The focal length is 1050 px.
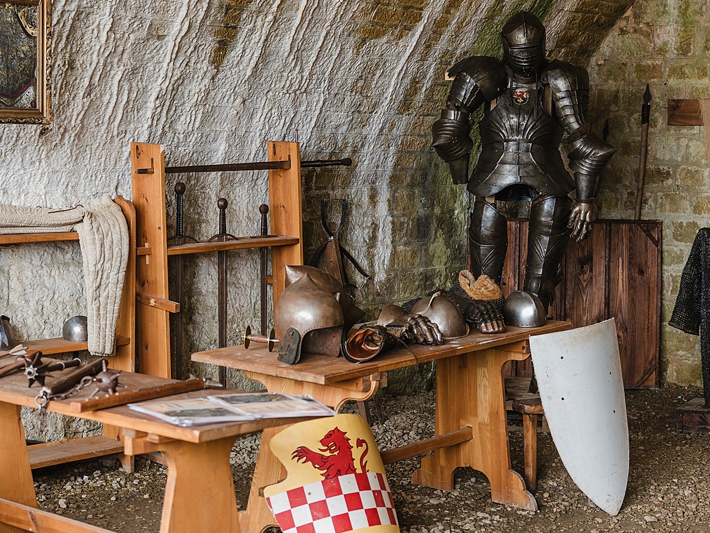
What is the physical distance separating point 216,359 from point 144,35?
158 centimetres

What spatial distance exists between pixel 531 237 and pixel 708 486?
1440mm

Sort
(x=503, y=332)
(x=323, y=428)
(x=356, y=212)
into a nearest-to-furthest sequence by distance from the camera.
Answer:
(x=323, y=428) → (x=503, y=332) → (x=356, y=212)

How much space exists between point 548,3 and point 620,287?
1.72 metres

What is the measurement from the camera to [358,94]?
5.42m

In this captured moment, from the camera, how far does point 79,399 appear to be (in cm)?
264

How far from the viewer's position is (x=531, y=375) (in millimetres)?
5813

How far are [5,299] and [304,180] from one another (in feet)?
5.72

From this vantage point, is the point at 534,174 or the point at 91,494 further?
the point at 534,174

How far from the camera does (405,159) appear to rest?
5933 mm

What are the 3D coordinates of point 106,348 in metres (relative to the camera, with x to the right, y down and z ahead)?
(-1.03, 0.34, 4.32)

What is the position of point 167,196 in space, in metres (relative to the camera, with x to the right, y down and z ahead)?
(-0.86, -0.32, 4.79)

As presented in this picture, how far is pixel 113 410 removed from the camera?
103 inches

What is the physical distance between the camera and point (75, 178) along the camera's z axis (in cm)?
448

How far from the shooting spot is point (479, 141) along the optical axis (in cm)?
633

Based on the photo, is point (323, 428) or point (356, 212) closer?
point (323, 428)

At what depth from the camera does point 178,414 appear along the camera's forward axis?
256cm

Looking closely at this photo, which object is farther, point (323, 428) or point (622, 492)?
point (622, 492)

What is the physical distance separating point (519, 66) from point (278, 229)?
4.58 ft

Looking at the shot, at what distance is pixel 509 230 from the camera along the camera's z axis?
6.25m

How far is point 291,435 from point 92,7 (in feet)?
6.44

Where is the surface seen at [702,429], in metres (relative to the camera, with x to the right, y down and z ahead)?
(1.74, 0.82, 5.27)

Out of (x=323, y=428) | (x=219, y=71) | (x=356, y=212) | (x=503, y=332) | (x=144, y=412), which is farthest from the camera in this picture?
(x=356, y=212)
